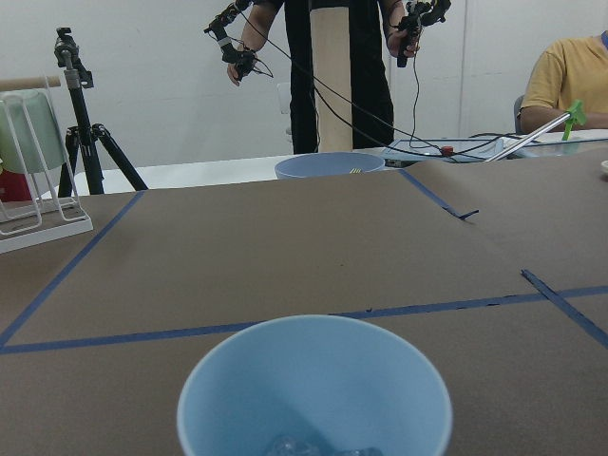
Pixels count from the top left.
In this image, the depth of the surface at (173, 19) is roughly 87.5 in.
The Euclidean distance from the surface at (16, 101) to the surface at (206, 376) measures 18.0 in.
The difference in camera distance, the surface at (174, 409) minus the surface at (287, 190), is -15.1 in.
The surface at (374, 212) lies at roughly 20.5 in from the camera.
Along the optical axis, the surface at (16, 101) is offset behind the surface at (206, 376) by 12.0 in.
